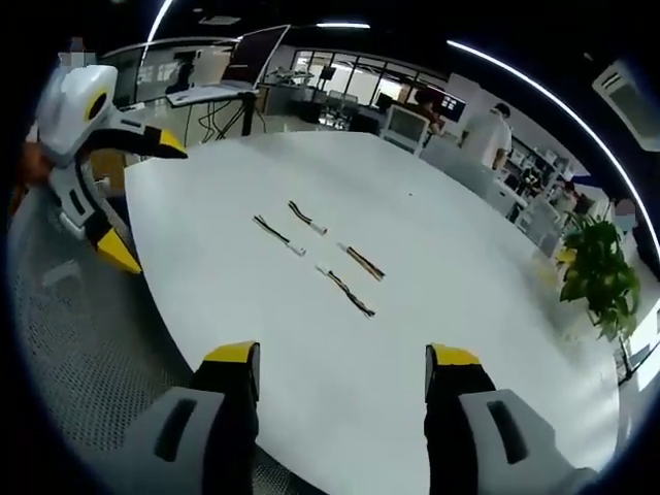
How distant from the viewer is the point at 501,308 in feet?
1.069

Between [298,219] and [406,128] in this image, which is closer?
[298,219]

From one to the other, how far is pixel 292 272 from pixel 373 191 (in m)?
0.331

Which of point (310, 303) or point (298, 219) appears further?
point (298, 219)

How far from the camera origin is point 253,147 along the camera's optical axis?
1.713 ft

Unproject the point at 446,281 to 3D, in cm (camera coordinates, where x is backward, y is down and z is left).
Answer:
(-33.6, 5.0, -18.6)

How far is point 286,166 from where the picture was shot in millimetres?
479

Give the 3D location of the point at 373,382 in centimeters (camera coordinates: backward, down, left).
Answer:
(-18.6, 12.9, -3.7)

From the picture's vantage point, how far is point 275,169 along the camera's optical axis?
1.486ft

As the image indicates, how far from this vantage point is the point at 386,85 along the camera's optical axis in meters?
4.124

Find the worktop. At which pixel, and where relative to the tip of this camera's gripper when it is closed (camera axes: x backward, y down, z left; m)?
(413, 340), offset (-0.107, 0.051, -0.080)

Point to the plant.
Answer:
[596,270]

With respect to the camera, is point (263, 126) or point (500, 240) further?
point (263, 126)

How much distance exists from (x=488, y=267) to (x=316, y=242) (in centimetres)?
40.3

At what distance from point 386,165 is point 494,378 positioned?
70.2 cm

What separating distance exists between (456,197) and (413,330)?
0.683 meters

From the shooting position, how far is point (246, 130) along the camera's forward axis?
0.709 metres

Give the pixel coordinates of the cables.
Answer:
[340,284]

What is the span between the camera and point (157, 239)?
22.3 cm

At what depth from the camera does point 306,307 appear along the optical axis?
0.230m
